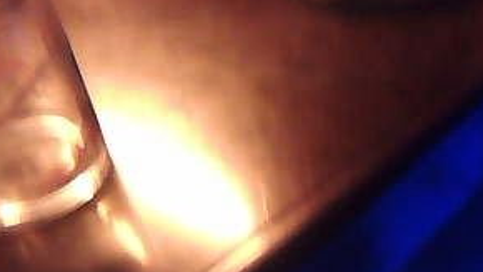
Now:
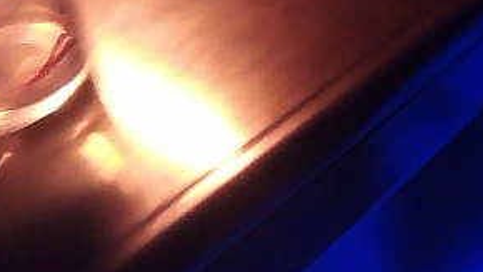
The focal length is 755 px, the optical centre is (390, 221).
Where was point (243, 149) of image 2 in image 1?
[252, 242]
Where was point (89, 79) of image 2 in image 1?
[107, 169]
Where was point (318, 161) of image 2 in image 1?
[320, 251]
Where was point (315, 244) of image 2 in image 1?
out of view
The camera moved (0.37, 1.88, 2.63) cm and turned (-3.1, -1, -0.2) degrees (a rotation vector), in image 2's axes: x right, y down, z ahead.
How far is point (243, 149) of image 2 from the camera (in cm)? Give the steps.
In image 1: (252, 242)
Lens distortion: small
With the camera's turn undone = (252, 242) rotated by (3.1, 1, 0.2) degrees = (266, 201)
Disparity in y = 201 - 149 = 52 px
Pixels from centre = 201 - 221 = -20 px
Depth = (focal length * move down - pixels from centre * move ahead) / disparity = (755 * 1.88 - (-20) * 2.63) / 52 = (1419.4 - (-52.6)) / 52 = 1472 / 52 = 28.3 cm
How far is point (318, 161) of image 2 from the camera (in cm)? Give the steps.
In image 1: (320, 251)
Lens distortion: small
With the camera's turn undone = (320, 251) rotated by (3.1, 1, 0.2) degrees = (333, 210)
Disparity in y = 210 - 161 = 49 px
Pixels from centre = 210 - 221 = -11 px
Depth = (focal length * move down - pixels from centre * move ahead) / disparity = (755 * 1.88 - (-11) * 2.63) / 49 = (1419.4 - (-28.93)) / 49 = 1448.33 / 49 = 29.6 cm
